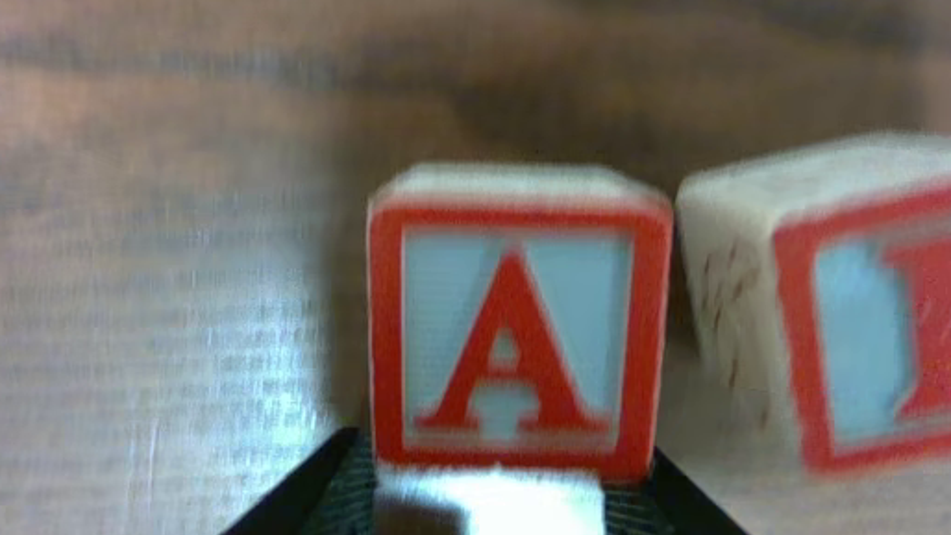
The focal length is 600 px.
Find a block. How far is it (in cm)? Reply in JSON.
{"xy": [518, 248], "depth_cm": 5.8}
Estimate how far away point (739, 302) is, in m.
0.070
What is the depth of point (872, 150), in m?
0.080
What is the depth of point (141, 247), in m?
0.090
